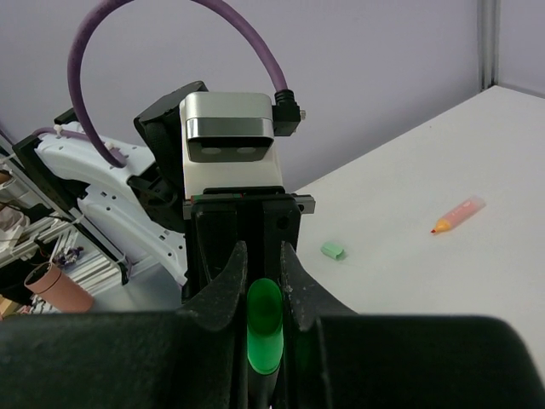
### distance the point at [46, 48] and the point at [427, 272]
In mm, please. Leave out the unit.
725

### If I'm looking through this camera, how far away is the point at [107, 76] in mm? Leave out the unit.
608

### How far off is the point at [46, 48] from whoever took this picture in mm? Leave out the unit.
560

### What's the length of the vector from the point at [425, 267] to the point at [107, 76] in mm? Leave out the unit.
642

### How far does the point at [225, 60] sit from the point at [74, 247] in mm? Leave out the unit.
726

